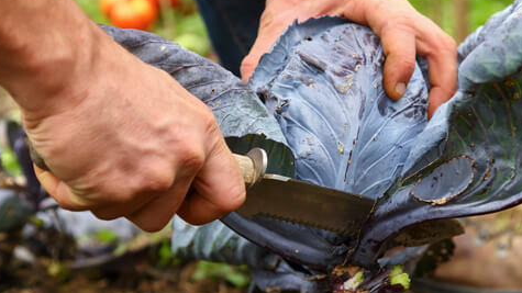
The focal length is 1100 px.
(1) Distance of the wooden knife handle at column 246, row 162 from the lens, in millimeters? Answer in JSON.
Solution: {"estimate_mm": 569}
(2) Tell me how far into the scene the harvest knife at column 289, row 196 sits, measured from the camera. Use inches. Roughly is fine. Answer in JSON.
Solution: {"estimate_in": 23}
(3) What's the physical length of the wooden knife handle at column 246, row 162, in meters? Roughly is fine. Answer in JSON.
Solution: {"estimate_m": 0.12}
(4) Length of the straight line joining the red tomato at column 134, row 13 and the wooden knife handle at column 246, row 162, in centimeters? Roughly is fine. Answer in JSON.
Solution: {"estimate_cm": 111}
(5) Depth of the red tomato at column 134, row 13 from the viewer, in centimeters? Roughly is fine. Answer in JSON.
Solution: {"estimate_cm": 164}
